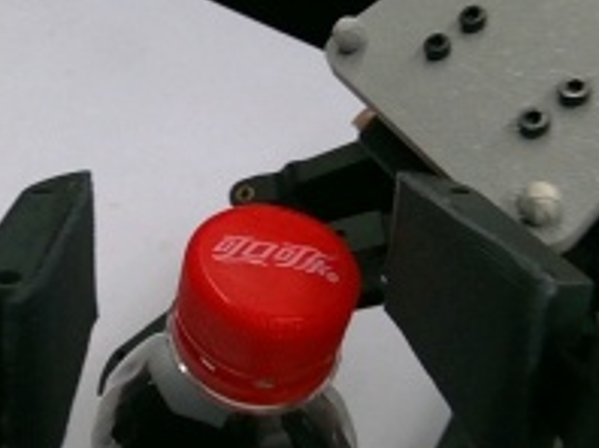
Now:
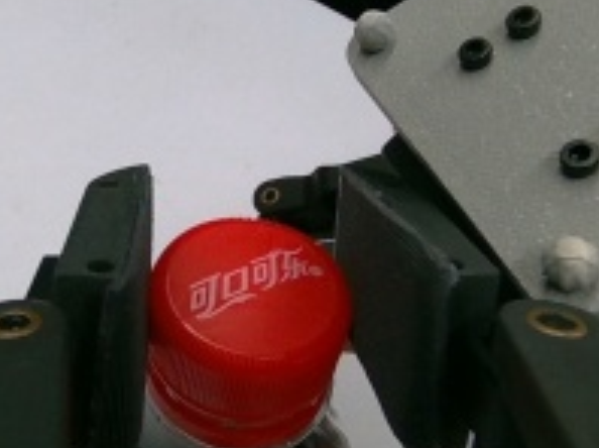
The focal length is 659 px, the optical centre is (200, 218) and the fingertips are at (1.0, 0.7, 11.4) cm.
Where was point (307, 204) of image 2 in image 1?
[281, 196]
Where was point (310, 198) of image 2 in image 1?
[282, 191]
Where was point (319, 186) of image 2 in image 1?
[290, 180]
